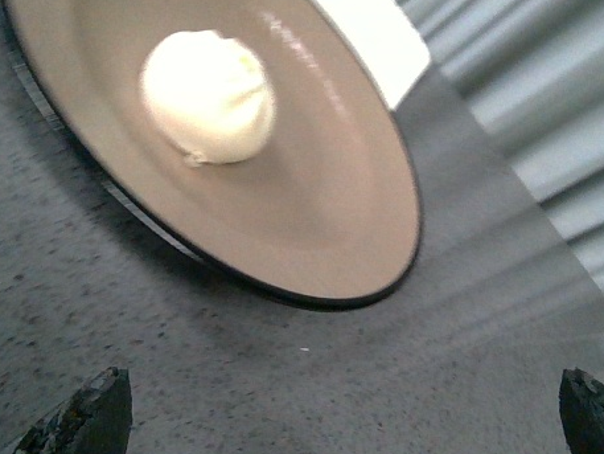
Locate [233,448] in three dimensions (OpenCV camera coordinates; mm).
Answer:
(-26, 84, 193)

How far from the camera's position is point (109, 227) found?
206mm

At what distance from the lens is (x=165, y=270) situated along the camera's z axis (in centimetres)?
21.4

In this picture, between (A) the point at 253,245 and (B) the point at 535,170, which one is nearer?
(A) the point at 253,245

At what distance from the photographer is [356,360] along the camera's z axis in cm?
27.1

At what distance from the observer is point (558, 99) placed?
641 millimetres

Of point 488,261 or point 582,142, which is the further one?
point 582,142

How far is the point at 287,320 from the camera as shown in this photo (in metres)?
0.250

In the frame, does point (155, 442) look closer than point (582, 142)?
Yes

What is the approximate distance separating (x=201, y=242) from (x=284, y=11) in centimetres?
19.7

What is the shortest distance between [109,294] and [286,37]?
0.193 metres

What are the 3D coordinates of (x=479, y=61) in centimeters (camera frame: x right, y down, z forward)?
(21.2, -19.7, 64.9)

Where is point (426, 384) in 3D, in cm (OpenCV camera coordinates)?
(7.3, 9.3, 30.6)

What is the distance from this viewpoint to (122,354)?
0.182 metres

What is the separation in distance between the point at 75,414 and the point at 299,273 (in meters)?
0.125

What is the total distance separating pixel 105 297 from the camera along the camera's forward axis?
188 millimetres

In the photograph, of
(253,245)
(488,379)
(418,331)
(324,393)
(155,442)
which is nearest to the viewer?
(155,442)

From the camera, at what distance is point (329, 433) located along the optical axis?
0.759 feet

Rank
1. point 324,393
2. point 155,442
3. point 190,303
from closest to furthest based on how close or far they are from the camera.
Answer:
point 155,442 → point 190,303 → point 324,393

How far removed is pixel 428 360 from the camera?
0.321 meters

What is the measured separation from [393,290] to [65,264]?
5.20 inches

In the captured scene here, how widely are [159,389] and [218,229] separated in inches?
2.42

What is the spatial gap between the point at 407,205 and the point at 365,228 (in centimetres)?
3.7
